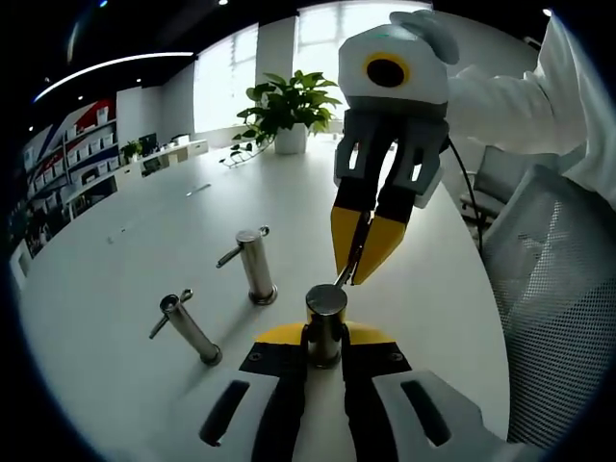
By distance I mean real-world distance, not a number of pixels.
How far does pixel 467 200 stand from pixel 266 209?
1573 millimetres

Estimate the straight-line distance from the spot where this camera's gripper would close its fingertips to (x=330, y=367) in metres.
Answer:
0.032

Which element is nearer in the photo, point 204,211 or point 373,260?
point 373,260

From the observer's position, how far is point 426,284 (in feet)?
0.607

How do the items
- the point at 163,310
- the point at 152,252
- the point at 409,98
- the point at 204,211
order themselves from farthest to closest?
the point at 204,211, the point at 152,252, the point at 409,98, the point at 163,310

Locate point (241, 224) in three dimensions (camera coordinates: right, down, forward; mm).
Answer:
(-117, -15, 282)

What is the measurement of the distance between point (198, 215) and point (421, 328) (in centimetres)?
36.0

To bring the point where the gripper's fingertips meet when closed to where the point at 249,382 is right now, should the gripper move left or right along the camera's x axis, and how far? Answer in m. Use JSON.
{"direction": "left", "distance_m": 0.028}

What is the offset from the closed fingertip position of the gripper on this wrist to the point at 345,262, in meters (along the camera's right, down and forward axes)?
(0.012, -0.041, 0.014)

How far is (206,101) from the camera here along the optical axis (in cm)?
277.0

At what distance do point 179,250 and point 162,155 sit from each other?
155.72 inches

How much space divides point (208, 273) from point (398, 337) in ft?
0.635

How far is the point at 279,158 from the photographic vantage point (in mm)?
706

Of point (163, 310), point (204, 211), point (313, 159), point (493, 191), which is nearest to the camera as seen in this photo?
point (163, 310)

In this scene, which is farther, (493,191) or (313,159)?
(493,191)

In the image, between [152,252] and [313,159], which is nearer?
[152,252]

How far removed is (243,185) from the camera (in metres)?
0.437

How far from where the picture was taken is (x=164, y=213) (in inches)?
12.67

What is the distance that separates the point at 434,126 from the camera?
0.113 metres

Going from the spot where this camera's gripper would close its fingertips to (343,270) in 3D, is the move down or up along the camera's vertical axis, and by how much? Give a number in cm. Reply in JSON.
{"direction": "up", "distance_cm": 3.5}

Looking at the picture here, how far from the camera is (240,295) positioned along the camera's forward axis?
172 mm

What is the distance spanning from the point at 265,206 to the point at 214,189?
189 millimetres

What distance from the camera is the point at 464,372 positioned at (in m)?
0.099

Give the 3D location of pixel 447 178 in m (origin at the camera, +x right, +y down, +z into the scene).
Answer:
(1.416, -0.632, 1.911)

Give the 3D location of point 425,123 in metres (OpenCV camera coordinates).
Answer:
(0.075, -0.079, 0.116)

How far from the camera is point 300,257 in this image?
0.727 ft

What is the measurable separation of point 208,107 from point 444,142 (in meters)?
4.185
